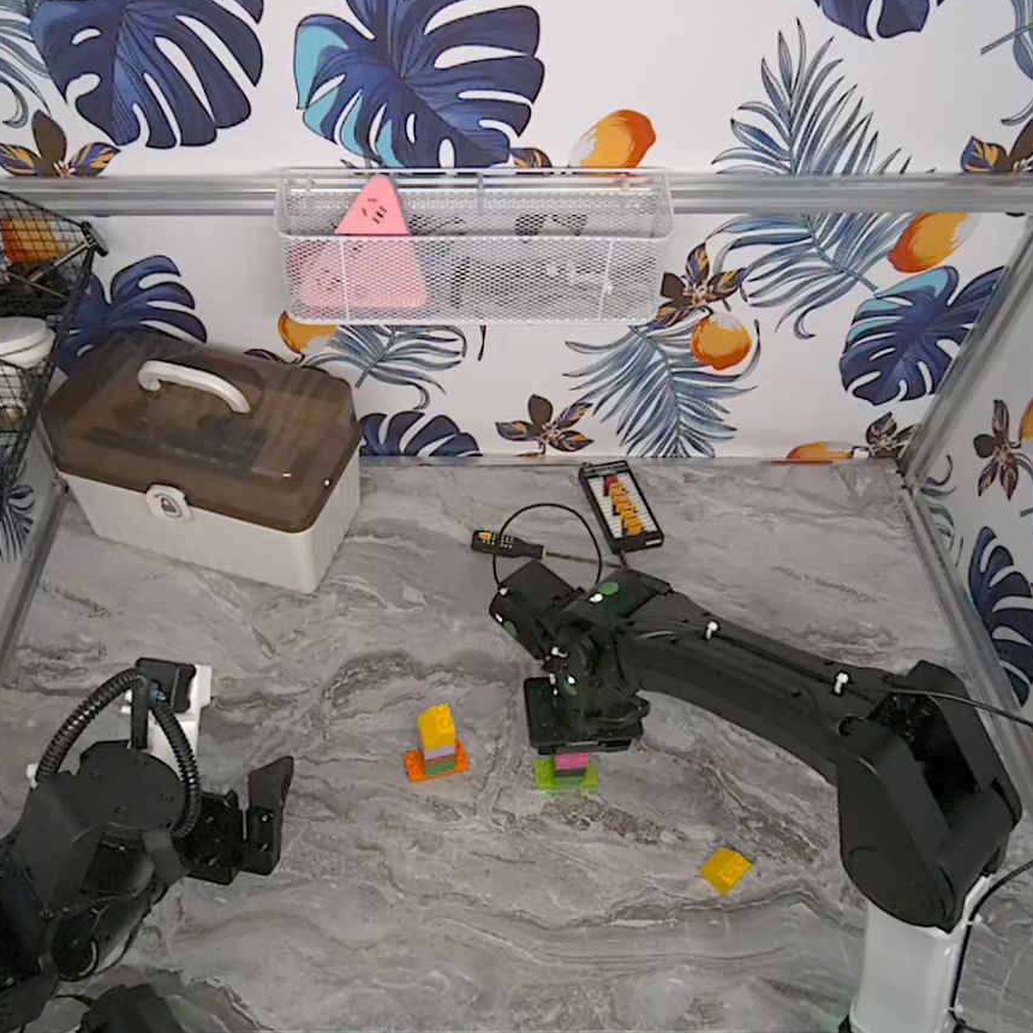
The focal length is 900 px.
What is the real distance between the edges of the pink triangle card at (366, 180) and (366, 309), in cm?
12.6
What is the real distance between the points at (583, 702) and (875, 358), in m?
0.691
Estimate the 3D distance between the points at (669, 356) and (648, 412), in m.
0.092
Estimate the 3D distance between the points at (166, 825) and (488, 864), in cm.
49.8
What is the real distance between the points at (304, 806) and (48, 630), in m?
0.396
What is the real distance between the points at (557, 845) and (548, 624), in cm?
29.6
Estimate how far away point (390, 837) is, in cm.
90.7
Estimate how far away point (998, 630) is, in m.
1.100
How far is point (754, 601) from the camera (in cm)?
109.2
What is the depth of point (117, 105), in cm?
89.7
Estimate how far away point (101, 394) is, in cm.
103.6
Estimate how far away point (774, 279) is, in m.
1.043
